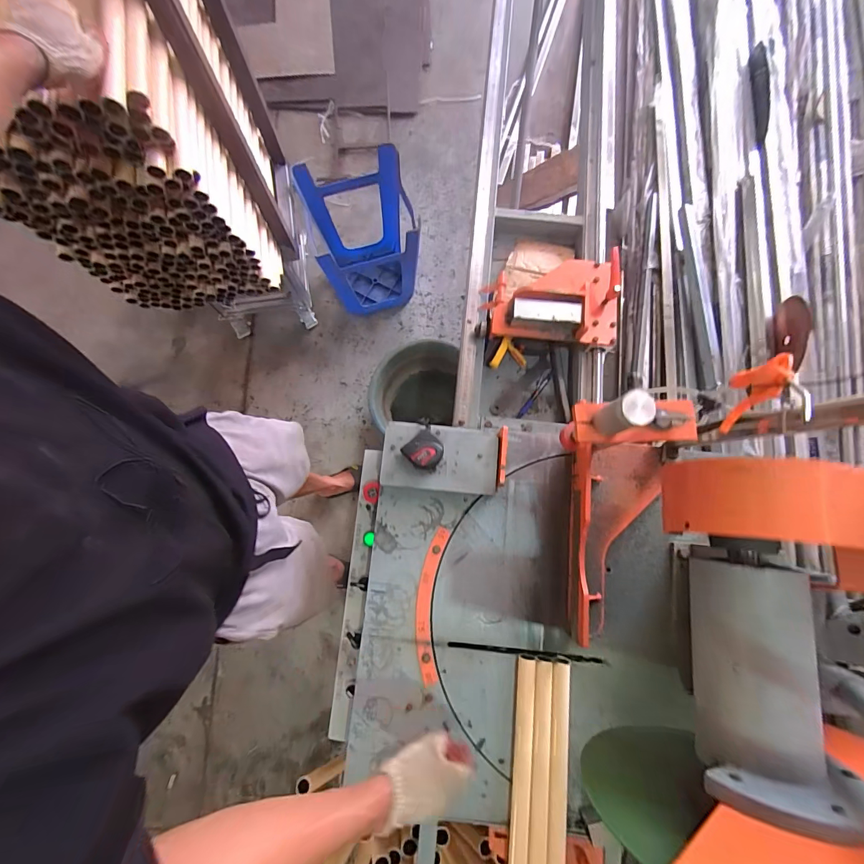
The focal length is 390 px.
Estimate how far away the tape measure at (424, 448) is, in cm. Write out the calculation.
Endpoints: (412, 465), (439, 438)
Actual span: about 6.6 cm
Span in pixels = sqrt((439 - 412)^2 + (465 - 438)^2) = 38 px
Distance from the camera = focal length * actual span / span in pixels = 390 * 6.6 / 38 = 67.7 cm
